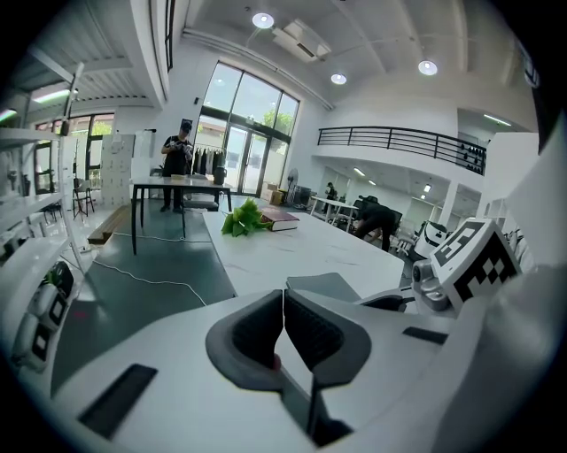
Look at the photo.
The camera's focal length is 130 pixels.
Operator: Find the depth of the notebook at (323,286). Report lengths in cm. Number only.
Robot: 29
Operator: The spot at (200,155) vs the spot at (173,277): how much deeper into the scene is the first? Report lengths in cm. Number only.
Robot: 220
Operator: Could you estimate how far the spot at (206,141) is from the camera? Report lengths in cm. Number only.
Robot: 334
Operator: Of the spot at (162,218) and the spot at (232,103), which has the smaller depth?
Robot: spot at (162,218)
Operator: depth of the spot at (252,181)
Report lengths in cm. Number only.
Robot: 479
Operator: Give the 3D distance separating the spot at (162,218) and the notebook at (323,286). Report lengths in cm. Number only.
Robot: 275
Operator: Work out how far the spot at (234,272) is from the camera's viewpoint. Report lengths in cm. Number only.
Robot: 28
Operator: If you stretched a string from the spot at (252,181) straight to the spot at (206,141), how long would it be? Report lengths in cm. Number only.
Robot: 205
